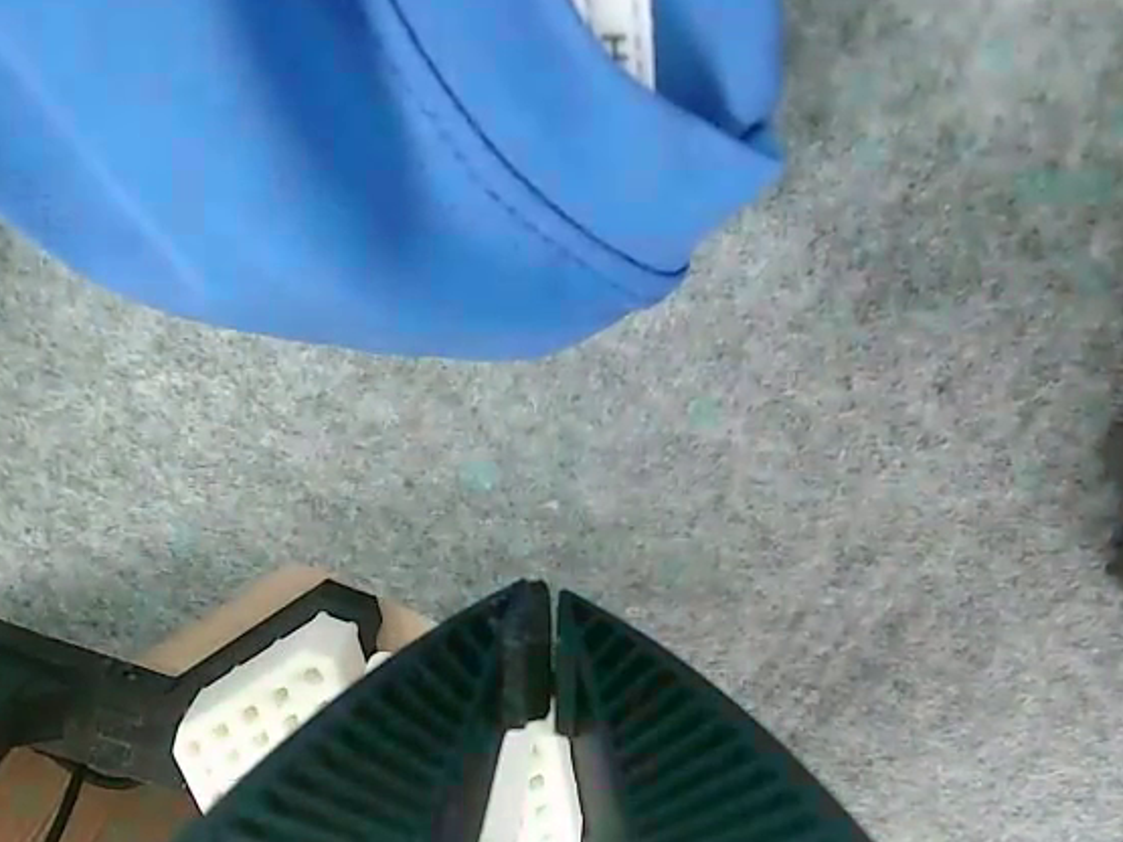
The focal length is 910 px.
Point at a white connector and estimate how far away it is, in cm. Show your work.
Location: (268, 705)
Endpoints: (181, 769), (350, 621)
Span in pixels = sqrt((350 - 181)^2 + (769 - 621)^2) = 225 px
True span ≈ 5.7 cm
Depth = focal length * true span / span in pixels = 910 * 5.7 / 225 = 23.1 cm
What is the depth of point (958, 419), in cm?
19.5
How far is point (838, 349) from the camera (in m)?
0.187
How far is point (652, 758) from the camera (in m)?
0.099
